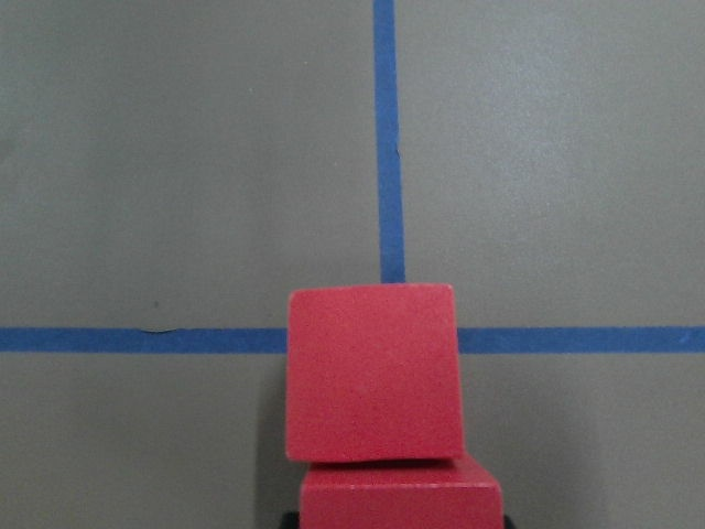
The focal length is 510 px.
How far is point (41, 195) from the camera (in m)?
0.23
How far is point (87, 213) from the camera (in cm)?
22.2
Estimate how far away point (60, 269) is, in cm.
21.5
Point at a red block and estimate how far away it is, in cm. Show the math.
Position in the image: (372, 379)
Edges: (368, 286), (375, 459)
Span in pixels = √((375 - 368)² + (459 - 286)²) = 173 px
True span ≈ 4.9 cm
Distance from the camera = focal length × true span / span in pixels = 510 × 4.9 / 173 = 14.4 cm
